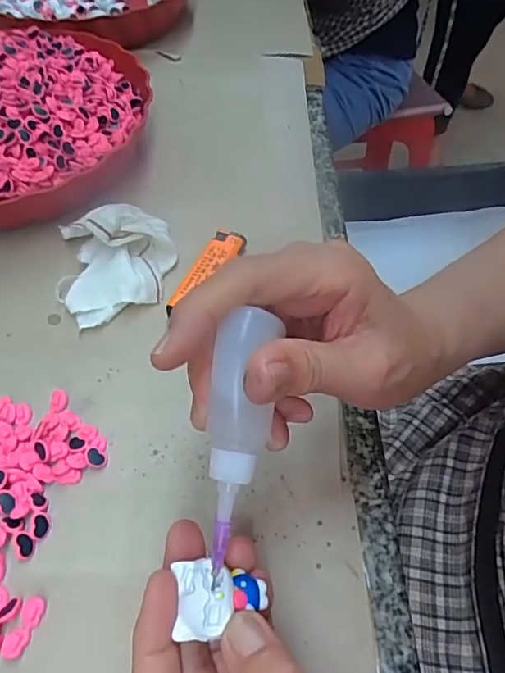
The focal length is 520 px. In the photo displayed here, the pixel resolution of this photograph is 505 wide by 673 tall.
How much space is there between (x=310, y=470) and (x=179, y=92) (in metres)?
0.390

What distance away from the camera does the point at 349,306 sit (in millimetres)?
199

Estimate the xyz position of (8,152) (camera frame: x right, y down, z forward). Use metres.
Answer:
(-0.171, -0.129, 0.357)

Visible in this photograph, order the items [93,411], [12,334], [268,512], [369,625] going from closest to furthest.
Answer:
1. [369,625]
2. [268,512]
3. [93,411]
4. [12,334]

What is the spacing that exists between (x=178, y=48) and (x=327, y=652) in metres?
0.544

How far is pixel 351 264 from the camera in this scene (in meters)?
0.198

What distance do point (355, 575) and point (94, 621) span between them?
0.390 feet

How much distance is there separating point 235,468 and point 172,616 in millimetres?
55

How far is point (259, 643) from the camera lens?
178 mm

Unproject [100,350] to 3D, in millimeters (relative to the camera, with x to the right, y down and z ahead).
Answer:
(-94, 8, 322)

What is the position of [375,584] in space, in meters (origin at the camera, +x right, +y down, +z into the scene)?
(0.057, 0.116, 0.253)

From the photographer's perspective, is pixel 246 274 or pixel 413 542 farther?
pixel 413 542

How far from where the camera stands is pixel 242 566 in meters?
0.204

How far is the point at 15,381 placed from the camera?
309 millimetres

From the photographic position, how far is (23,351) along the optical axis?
32.5 cm

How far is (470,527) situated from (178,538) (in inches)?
7.62

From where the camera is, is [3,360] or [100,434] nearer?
[100,434]

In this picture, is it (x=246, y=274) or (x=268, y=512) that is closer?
(x=246, y=274)

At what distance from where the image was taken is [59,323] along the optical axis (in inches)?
13.21

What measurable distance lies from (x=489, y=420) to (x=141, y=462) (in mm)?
232

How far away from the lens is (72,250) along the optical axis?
1.190 ft

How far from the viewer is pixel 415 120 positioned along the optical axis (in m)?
1.032

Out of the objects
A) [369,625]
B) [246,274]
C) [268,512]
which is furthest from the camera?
[268,512]
